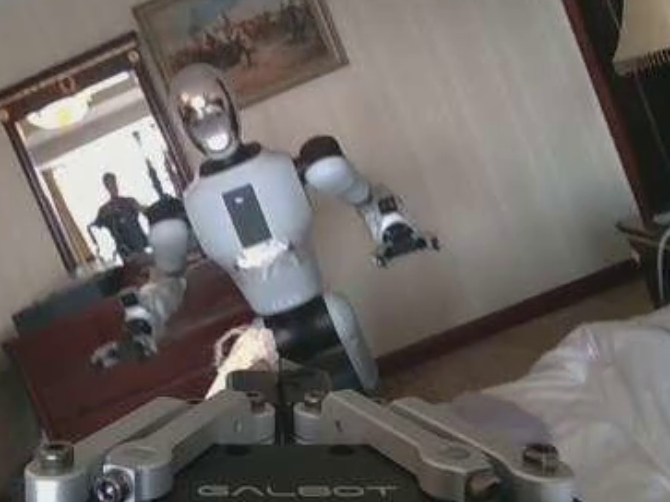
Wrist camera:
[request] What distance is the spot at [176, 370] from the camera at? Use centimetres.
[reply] about 290 centimeters
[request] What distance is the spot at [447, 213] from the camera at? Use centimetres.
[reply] about 337 centimeters
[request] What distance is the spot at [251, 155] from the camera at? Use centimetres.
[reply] about 172 centimeters
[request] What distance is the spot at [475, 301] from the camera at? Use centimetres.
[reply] about 344 centimeters
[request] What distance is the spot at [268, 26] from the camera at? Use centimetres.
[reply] about 315 centimeters
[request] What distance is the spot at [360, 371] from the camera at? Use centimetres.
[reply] about 204 centimeters
